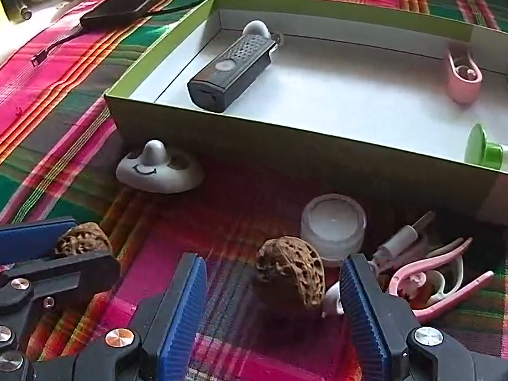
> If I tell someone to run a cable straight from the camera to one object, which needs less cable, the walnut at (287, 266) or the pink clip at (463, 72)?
the walnut
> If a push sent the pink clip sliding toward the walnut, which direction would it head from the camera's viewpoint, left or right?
left
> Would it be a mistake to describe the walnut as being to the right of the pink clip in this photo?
yes
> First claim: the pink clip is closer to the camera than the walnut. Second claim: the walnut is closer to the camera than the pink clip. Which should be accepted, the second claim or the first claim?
the second claim
